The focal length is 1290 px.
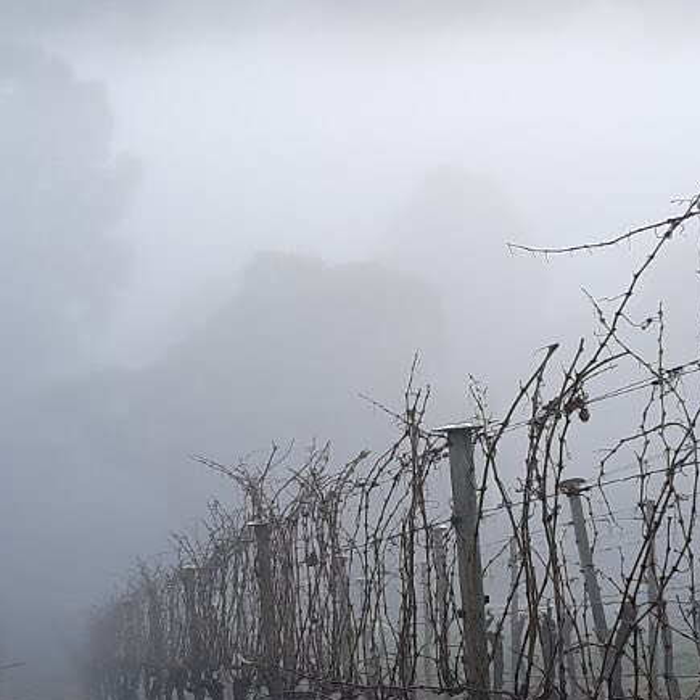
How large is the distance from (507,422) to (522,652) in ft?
3.72

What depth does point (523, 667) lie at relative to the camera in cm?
756

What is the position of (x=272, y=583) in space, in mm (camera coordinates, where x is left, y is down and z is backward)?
(769, 2357, -12777)

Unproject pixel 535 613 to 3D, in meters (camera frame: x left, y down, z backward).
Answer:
(-0.80, 1.14, -5.44)

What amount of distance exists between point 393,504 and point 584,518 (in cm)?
516

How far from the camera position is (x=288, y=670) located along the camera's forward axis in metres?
11.7

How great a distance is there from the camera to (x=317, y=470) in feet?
39.9

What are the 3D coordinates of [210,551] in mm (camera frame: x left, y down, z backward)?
(1955, 2854, -17988)

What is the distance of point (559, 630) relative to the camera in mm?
5443

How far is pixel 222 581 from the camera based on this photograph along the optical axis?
53.4 ft

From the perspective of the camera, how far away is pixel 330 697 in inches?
439

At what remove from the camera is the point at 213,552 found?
57.1 feet

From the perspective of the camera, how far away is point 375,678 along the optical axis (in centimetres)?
934

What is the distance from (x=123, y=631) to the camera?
35.3 metres
